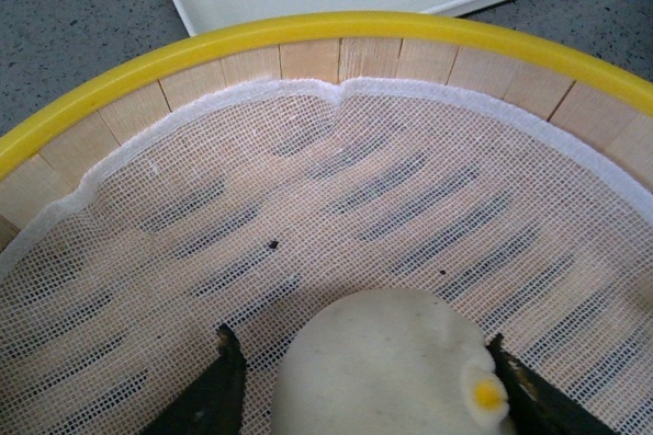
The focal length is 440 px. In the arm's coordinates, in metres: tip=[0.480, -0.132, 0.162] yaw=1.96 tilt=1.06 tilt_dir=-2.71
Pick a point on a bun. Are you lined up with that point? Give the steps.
Bun: at (392, 415)
Where the gripper would land if lowered straight down: (357, 361)
Error right in the picture: about 0.005 m
Error up in the picture: about -0.017 m
Picture right, in the arm's axes = (cos(yaw), sin(yaw)) = (cos(1.96), sin(1.96)) = (-0.379, 0.925)
Picture up, in the arm's axes = (-sin(yaw), cos(yaw)) = (-0.925, -0.379)
Move = error right * picture right + error up * picture up = 0.005 * (-0.379, 0.925) + (-0.017) * (-0.925, -0.379) = (0.014, 0.011) m
New position = tip + move = (0.480, -0.132) + (0.014, 0.011) = (0.494, -0.121) m
Length of the move = sqrt(0.014^2 + 0.011^2) = 0.018 m
Lined up (within 0.02 m)? 0.018 < 0.02, so yes
